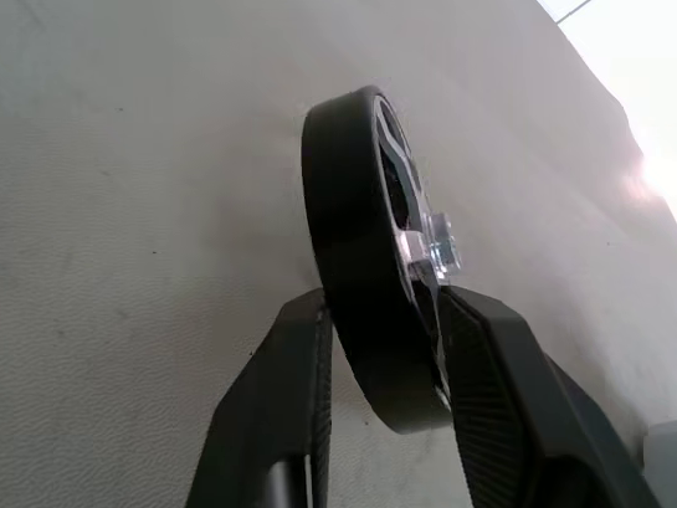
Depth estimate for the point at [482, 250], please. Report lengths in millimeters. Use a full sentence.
The camera is separated from the point at [482, 250] by 226 mm.
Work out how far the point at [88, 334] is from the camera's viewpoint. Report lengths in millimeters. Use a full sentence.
By my estimate, the point at [88, 334] is 94 mm from the camera.
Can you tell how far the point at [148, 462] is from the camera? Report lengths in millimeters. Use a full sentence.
The point at [148, 462] lies at roughly 91 mm from the camera.
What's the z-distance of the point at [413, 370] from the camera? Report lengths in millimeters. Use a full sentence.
The point at [413, 370] is at a depth of 98 mm.
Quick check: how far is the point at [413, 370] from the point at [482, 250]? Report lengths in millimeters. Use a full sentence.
A string stretched from the point at [413, 370] to the point at [482, 250] would measure 141 mm.
